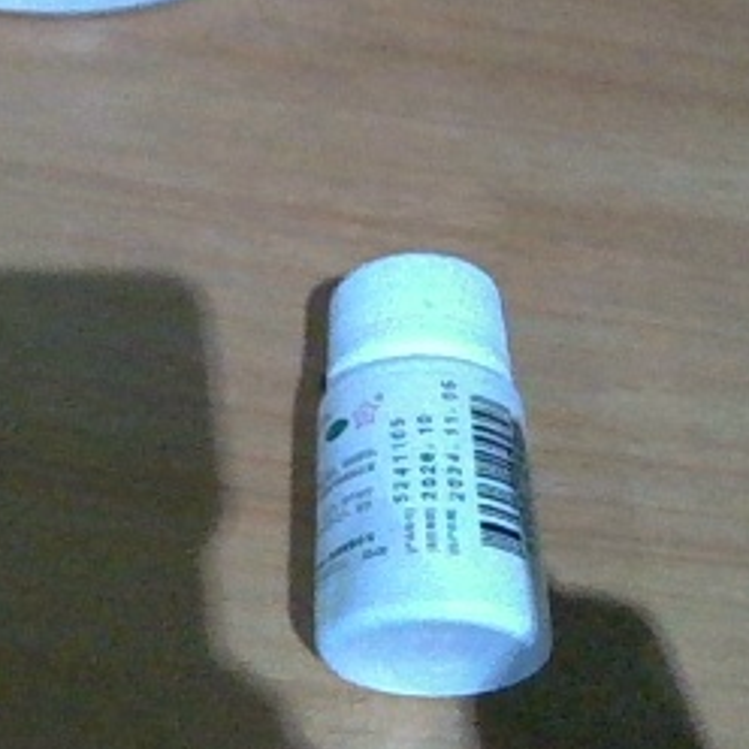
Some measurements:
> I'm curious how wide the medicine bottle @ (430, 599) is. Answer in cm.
Approximately 2.7 cm.
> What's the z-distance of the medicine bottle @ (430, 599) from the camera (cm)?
Approximately 14.1 cm.
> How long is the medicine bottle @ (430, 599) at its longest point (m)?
Approximately 0.061 m.
